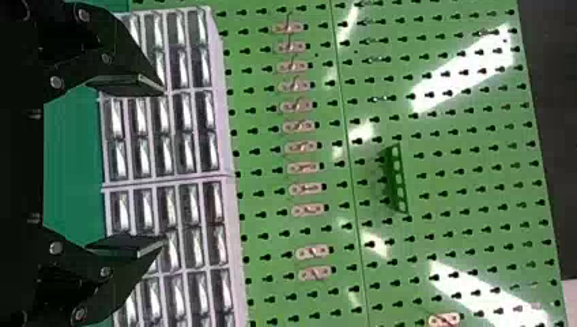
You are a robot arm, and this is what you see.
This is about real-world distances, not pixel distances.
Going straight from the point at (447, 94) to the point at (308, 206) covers 45.4 centimeters.
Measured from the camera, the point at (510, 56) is 75.1 centimeters away.
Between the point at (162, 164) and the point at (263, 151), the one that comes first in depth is the point at (162, 164).
